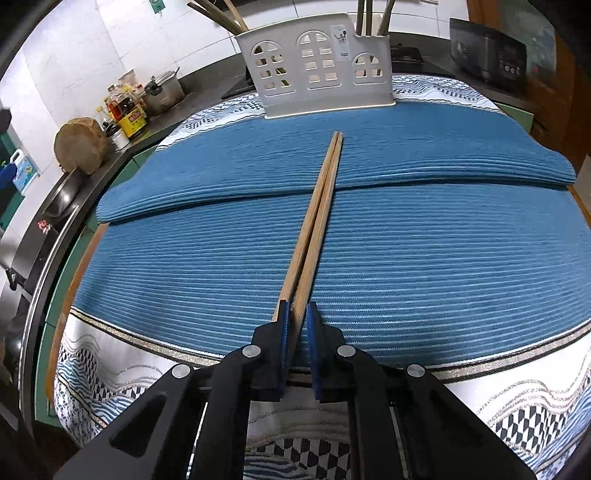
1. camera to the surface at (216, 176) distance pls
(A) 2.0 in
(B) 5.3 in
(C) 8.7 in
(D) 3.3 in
C
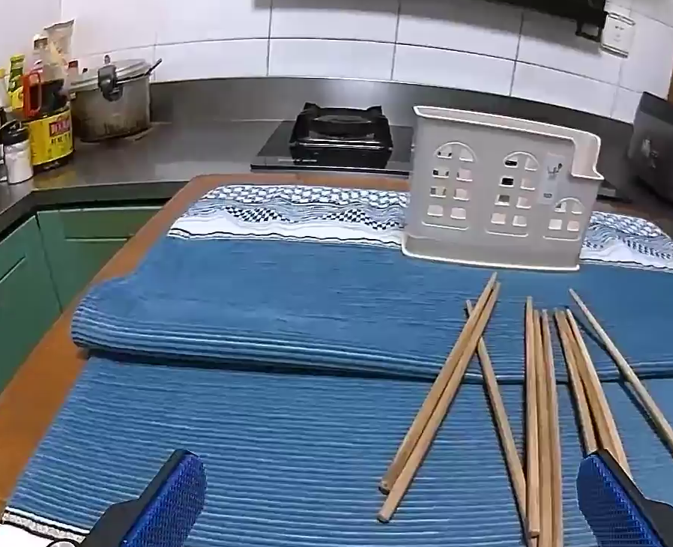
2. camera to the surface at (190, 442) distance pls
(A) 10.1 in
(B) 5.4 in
A
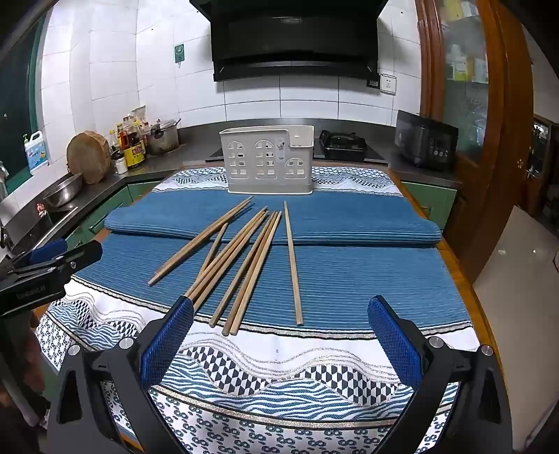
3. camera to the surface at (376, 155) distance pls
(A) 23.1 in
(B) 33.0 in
B
